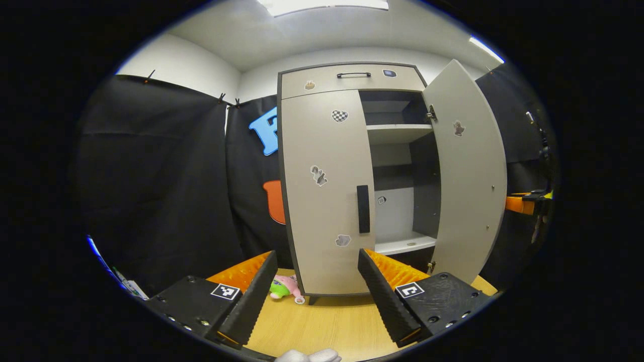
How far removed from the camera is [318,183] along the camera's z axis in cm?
42.9

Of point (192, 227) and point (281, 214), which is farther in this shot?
point (281, 214)

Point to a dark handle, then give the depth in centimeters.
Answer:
[363, 209], 39.3 centimeters

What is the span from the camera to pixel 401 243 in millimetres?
498

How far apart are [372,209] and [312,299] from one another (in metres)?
0.56

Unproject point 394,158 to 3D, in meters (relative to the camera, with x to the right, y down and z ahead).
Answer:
(0.332, -0.131, 0.661)

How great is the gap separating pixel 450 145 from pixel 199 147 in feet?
3.47

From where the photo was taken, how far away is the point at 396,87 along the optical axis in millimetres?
384

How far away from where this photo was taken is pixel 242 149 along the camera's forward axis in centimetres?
88.4

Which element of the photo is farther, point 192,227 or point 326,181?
point 192,227

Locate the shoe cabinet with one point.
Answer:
[346,80]

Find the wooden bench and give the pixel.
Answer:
(327,326)

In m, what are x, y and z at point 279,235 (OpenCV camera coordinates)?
(-0.236, 0.341, 0.871)

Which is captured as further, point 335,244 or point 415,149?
point 415,149

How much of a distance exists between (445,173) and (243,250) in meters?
1.13

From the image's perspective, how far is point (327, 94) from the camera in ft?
1.37

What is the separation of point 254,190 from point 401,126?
80.9 centimetres

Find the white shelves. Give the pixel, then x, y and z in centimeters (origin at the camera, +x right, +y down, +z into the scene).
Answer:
(399,132), at (26.3, -19.1, 46.3)

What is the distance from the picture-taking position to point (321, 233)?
1.446 feet

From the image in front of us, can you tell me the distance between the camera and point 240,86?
116.4 centimetres

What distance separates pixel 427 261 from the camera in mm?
436
